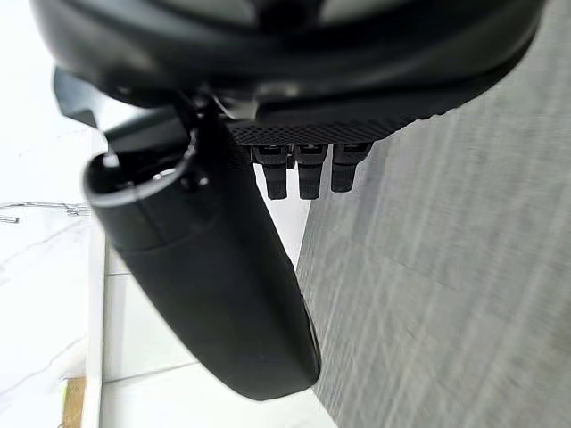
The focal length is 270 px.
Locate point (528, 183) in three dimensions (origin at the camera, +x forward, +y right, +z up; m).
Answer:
(0.525, 0.468, 0.070)

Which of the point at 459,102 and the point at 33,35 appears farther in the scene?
the point at 33,35

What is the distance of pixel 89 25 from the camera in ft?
0.126

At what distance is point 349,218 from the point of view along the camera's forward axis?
927 millimetres

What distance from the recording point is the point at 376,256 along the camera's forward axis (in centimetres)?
82.7

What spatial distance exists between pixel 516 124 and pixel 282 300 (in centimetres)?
70.3

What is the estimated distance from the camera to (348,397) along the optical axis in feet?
2.922

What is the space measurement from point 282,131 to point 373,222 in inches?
31.93

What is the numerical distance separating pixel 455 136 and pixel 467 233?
0.232 meters

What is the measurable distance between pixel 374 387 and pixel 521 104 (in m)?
0.814

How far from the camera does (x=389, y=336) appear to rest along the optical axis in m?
0.775

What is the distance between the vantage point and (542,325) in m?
0.493

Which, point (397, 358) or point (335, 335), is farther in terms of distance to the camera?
point (335, 335)

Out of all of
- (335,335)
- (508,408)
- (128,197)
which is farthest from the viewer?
(335,335)

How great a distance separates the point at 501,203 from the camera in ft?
1.839

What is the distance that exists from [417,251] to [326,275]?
0.386m

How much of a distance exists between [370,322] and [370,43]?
89.4cm

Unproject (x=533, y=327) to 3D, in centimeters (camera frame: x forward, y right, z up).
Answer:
(50.4, 46.1, -20.6)

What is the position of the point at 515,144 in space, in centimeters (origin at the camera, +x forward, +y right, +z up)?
(54.5, 45.9, 15.3)

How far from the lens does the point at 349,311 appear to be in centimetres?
91.1

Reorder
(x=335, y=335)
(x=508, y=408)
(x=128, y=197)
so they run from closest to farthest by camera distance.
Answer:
(x=128, y=197), (x=508, y=408), (x=335, y=335)

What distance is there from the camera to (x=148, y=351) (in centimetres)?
94.5

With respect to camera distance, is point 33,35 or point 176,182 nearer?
point 176,182
